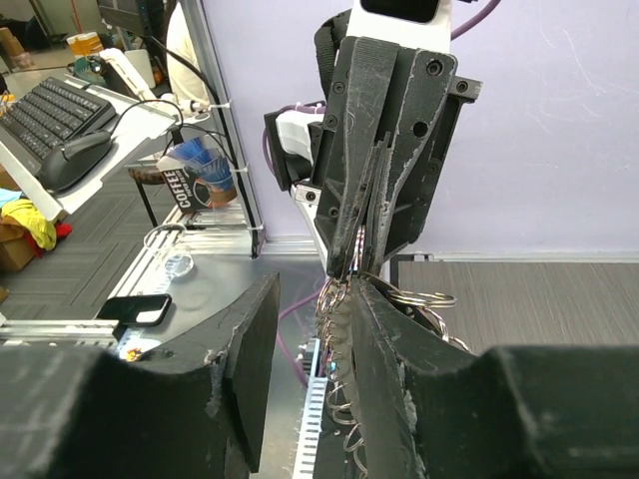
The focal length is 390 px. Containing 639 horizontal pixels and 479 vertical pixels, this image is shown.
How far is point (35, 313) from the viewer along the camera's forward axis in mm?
2008

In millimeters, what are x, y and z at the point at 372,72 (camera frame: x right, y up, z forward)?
(25, 81, 188)

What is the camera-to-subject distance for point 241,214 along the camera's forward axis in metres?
1.00

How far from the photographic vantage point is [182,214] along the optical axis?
3.425 feet

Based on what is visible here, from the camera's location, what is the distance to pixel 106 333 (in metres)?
0.72

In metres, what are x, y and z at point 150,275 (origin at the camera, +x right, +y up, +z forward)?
(-0.378, -0.081, 0.862)

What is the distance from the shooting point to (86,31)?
15.120ft

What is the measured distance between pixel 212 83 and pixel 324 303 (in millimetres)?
610

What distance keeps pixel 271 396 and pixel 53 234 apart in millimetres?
2472

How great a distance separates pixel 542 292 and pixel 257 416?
2.380 ft

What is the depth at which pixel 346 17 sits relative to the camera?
0.842ft

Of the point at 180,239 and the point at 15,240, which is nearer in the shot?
the point at 180,239

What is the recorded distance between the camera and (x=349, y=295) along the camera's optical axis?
0.515 ft

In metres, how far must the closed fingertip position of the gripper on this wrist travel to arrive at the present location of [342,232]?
0.03

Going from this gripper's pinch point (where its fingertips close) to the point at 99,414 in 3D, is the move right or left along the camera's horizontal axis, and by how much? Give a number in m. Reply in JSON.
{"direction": "left", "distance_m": 0.018}

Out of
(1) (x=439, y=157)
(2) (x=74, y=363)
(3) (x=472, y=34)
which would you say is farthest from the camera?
(3) (x=472, y=34)

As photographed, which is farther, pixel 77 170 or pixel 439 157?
pixel 77 170

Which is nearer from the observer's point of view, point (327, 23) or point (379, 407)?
point (379, 407)

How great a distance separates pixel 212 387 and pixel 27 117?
77.5cm

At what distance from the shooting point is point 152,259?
2.965ft

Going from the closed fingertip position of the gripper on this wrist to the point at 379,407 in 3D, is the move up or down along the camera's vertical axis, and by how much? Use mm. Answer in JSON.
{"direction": "down", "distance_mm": 17}

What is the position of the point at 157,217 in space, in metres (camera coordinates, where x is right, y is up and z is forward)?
(-1.003, 0.136, 2.387)

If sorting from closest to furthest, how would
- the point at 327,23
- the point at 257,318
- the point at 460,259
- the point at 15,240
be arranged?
the point at 257,318 → the point at 327,23 → the point at 460,259 → the point at 15,240

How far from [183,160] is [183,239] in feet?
0.67

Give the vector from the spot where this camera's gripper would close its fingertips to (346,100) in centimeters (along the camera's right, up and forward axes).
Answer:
(1.5, 8.5, 3.9)

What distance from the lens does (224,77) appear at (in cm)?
67.4

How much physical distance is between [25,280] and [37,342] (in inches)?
74.39
